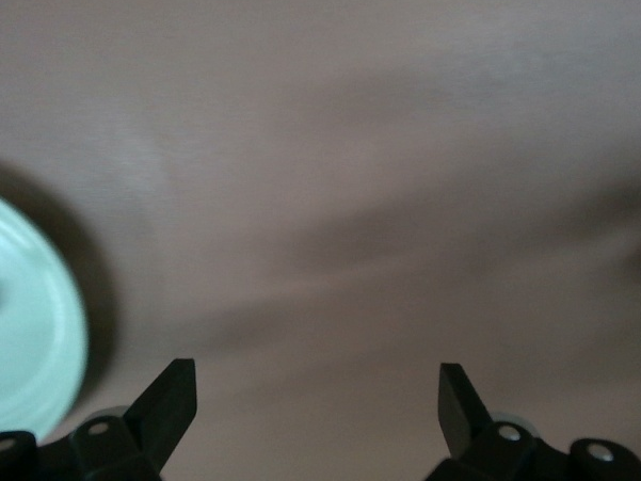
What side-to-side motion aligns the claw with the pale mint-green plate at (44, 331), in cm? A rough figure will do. left by 18 cm
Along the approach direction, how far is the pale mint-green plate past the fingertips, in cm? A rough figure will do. about 9 cm
